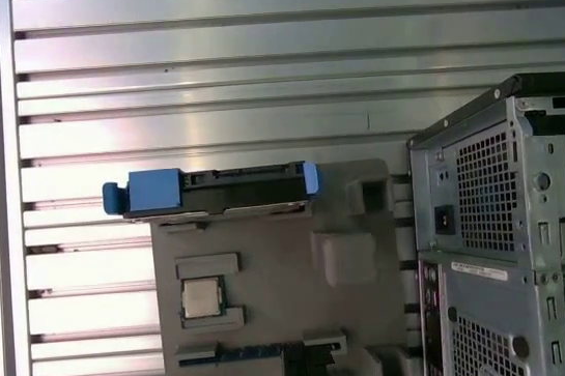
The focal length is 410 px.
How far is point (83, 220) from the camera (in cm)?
37.4
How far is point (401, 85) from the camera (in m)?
0.39
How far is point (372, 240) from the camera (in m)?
0.23
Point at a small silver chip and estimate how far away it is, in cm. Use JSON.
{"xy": [202, 294], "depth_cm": 35.6}
